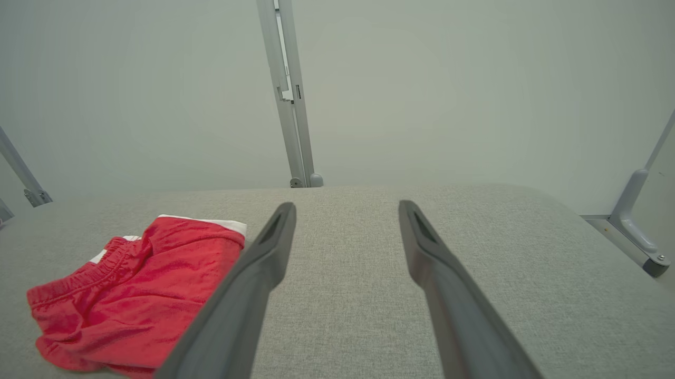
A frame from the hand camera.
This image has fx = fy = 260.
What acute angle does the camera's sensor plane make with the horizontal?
60 deg
